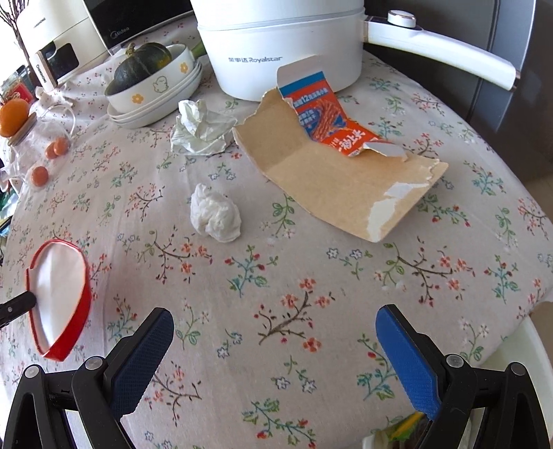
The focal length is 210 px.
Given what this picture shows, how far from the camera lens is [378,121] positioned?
249mm

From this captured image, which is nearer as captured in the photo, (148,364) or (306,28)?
(148,364)

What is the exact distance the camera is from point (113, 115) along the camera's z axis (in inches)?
10.93

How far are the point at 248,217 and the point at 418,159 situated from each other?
16.9cm

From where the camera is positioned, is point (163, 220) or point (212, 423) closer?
point (212, 423)

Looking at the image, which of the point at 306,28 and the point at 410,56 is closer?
the point at 306,28

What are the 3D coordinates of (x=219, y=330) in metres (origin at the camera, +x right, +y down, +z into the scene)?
(-0.041, 0.074, 0.164)

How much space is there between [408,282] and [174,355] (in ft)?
0.61

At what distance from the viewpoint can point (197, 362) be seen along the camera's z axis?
0.502 ft

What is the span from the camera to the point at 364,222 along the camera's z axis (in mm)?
177

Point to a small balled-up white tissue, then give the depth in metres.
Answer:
(216, 217), 0.195 metres

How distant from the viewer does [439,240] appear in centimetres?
17.1

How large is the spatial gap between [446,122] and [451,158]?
0.232 ft

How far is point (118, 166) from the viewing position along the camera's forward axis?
279mm

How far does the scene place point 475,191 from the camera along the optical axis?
0.18 m

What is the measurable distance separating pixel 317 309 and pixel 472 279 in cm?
13.5

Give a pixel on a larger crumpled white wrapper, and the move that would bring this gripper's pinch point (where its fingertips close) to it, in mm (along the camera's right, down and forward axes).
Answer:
[202,129], offset (-78, -141, 101)

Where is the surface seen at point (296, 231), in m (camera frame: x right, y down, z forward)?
(0.016, 0.002, 0.195)

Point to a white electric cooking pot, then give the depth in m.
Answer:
[283, 45], 0.214 m

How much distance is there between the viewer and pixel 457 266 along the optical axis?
6.20 inches
